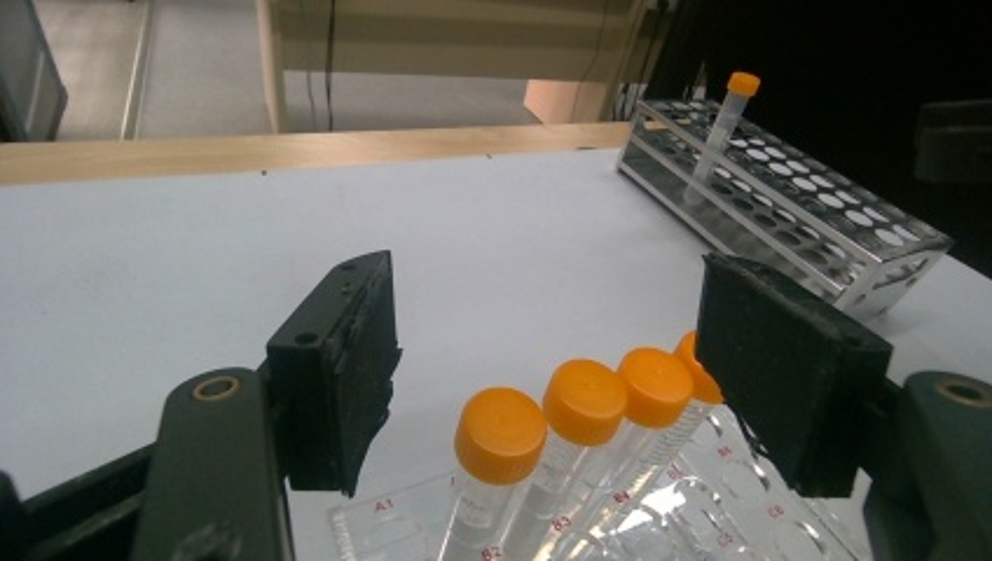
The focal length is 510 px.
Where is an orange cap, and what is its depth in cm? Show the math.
Position in the image: (501, 433)
Opposite edges: (485, 479), (515, 390)
Size in pixels = sqrt((515 - 485)^2 + (479 - 390)^2) = 94 px
Physical size ≈ 2.1 cm
Depth = focal length * physical size / size in pixels = 510 * 2.1 / 94 = 11.4 cm
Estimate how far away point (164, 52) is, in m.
2.253
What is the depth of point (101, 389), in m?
0.236
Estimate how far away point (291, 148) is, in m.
0.471
